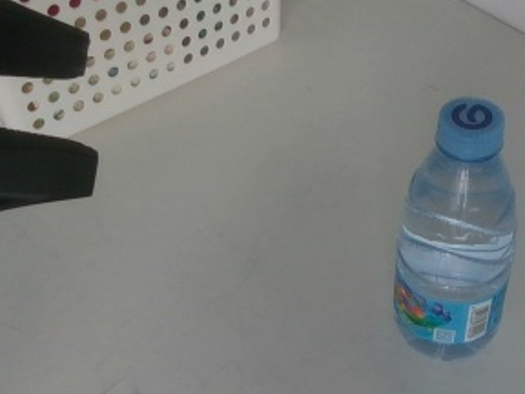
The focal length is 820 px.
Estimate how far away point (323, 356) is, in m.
0.49
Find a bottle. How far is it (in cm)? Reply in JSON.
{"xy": [456, 236], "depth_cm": 40.8}
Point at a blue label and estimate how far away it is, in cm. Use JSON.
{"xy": [449, 321], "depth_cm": 44.9}
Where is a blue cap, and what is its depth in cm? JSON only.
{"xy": [469, 137], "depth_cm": 37.4}
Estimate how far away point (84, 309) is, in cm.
51.2
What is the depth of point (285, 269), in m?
0.54
